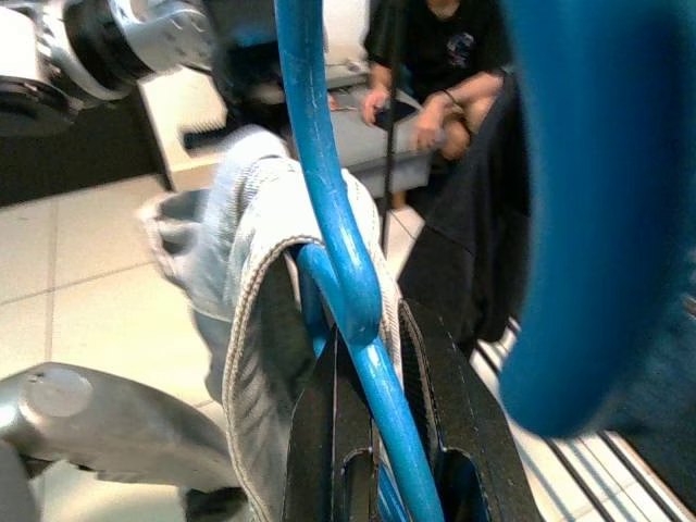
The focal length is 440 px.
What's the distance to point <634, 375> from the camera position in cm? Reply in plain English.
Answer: It's about 6.6 centimeters away.
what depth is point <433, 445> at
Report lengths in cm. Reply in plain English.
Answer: Roughly 6.7 centimeters.
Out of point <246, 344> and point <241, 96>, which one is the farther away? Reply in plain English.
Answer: Point <241, 96>.
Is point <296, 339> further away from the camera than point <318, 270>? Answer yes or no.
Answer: Yes.
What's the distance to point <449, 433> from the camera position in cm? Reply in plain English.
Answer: Its depth is about 6.6 centimeters.
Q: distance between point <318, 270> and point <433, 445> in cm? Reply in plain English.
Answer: Close to 3.6 centimeters.
